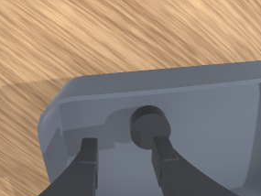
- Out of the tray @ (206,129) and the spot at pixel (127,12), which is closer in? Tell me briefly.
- The spot at pixel (127,12), it seems.
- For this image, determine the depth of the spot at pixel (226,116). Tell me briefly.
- Approximately 16.2 cm.
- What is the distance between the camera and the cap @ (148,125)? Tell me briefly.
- Estimated at 14.4 cm.
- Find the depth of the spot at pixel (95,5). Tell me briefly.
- About 13.6 cm from the camera.
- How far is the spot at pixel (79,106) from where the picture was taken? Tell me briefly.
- Depth: 15.4 cm.
